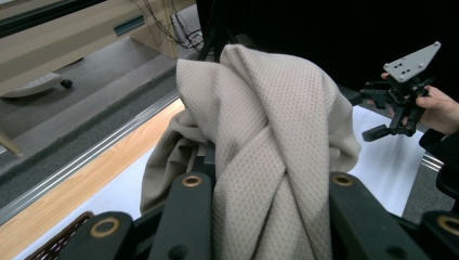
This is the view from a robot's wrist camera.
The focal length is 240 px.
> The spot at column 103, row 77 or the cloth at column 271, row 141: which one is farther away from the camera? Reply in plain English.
I'd go with the spot at column 103, row 77.
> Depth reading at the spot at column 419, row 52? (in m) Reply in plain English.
Somewhere near 0.379 meters.
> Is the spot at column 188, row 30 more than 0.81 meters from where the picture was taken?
Yes
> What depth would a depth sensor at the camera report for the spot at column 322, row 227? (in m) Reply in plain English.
Somewhere near 0.066 meters.
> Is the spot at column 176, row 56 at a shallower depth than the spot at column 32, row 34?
No
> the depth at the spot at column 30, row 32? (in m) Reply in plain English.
It's 1.112 meters away.
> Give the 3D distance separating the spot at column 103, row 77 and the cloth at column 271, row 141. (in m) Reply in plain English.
It comes to 1.918 meters.
